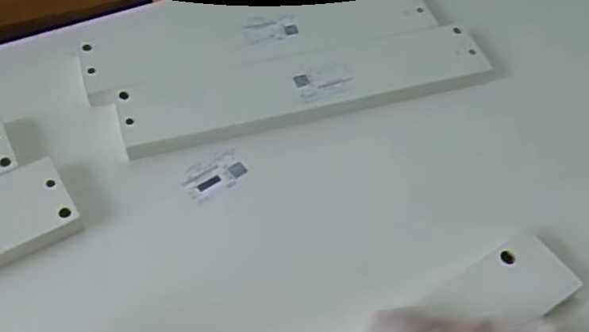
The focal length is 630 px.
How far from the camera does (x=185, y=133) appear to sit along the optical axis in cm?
55.2

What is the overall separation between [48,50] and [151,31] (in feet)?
0.318

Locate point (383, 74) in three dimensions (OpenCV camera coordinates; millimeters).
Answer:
(81, -84, 578)

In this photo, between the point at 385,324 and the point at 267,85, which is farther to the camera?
the point at 267,85

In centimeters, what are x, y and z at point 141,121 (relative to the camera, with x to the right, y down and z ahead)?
(-13.3, -3.8, 54.9)

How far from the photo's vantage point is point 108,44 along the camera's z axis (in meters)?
0.601

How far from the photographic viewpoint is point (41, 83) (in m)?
0.567

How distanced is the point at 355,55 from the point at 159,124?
0.631 ft

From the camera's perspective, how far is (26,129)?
21.35 inches

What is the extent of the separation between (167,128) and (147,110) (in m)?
0.025

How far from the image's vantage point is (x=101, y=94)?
0.568 meters

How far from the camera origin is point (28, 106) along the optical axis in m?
0.555

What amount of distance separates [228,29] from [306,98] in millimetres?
116

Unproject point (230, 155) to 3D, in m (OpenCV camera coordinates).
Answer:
(-0.055, -0.009, 0.547)

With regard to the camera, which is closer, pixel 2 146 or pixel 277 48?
pixel 2 146

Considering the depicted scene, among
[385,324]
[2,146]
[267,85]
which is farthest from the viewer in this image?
[267,85]

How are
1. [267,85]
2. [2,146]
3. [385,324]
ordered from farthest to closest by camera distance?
[267,85], [2,146], [385,324]

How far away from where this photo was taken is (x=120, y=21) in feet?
2.041

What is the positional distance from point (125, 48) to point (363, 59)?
226mm

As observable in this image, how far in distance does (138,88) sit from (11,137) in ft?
0.376

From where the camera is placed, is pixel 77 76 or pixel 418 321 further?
pixel 77 76

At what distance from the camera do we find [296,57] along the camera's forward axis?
598mm

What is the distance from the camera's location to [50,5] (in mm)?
846
